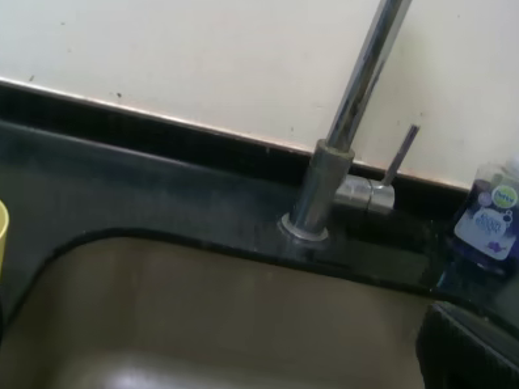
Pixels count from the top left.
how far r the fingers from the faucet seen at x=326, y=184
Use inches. 12.9
